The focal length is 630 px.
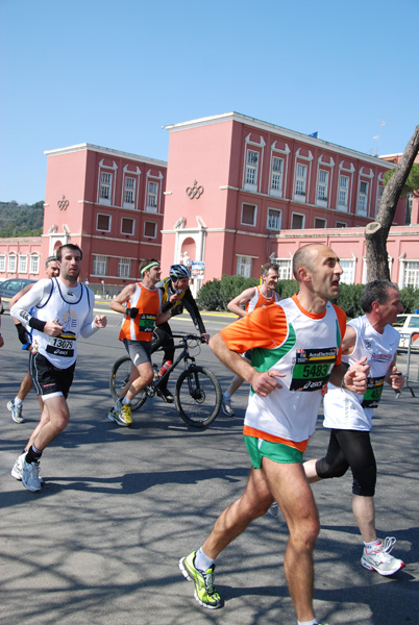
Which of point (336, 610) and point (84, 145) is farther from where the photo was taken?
point (84, 145)

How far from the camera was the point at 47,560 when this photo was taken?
12.7 feet

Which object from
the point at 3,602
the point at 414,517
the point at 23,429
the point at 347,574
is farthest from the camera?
the point at 23,429

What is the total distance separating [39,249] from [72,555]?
65.8m

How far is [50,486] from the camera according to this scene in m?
5.31

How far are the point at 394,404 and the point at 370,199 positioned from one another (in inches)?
1964

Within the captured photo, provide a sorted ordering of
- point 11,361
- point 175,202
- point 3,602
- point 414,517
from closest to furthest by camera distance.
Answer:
point 3,602 < point 414,517 < point 11,361 < point 175,202

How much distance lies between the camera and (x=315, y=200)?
5312 centimetres

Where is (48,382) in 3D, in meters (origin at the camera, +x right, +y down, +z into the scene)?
(-1.34, 0.59, 5.29)

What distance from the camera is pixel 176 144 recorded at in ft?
166

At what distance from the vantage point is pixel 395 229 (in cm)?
4188

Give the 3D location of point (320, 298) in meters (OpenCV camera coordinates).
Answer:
(0.60, -0.08, 3.42)

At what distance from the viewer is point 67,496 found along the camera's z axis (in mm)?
5102

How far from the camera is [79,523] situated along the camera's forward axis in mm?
4523

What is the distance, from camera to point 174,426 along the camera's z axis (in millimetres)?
7840

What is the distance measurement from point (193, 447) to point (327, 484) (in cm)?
163

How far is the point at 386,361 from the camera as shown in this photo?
4.50 metres

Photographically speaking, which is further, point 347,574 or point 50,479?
point 50,479

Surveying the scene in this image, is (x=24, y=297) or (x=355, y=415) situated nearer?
(x=355, y=415)

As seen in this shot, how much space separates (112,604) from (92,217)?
5869 centimetres

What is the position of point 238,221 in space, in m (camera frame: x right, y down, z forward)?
(2.15, -6.83, 47.53)

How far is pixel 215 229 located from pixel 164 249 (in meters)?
5.97

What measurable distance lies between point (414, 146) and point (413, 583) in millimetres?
13914
